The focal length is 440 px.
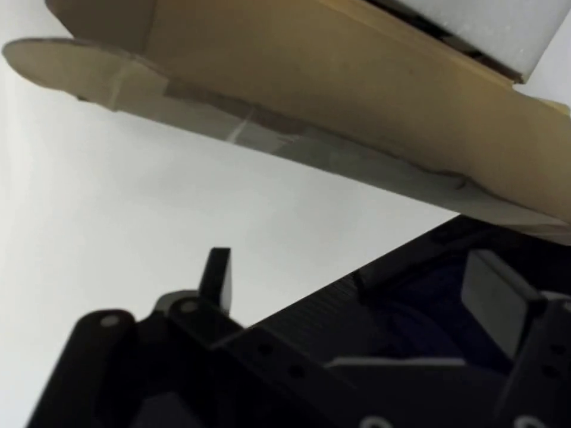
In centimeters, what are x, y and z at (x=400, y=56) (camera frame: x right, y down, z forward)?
(6.5, -8.9, 25.0)

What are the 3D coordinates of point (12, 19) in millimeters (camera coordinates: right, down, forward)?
(-154, -110, 240)

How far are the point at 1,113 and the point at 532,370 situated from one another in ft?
0.964

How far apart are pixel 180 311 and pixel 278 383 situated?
0.132 ft

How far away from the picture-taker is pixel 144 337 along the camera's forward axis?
0.109 metres

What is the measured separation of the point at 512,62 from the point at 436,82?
8.0 cm

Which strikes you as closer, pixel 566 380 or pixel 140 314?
pixel 566 380

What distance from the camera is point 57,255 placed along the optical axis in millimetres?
310

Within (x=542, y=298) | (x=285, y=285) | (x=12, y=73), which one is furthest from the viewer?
(x=285, y=285)

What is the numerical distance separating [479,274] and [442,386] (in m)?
0.073

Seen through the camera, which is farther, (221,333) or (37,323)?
(37,323)

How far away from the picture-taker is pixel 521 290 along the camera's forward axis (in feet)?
0.430

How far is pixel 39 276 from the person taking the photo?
31.3cm

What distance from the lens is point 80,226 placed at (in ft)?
1.003

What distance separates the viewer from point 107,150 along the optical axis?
288mm

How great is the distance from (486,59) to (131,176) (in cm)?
25.3

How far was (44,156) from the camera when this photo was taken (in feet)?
0.907

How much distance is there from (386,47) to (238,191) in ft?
0.484

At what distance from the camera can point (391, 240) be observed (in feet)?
1.319

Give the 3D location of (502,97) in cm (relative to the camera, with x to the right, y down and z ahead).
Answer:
(14.1, -7.6, 29.3)

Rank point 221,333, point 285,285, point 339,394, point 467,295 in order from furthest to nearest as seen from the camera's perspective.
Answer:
point 285,285
point 467,295
point 221,333
point 339,394

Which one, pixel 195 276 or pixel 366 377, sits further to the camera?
pixel 195 276

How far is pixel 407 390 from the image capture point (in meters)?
0.089
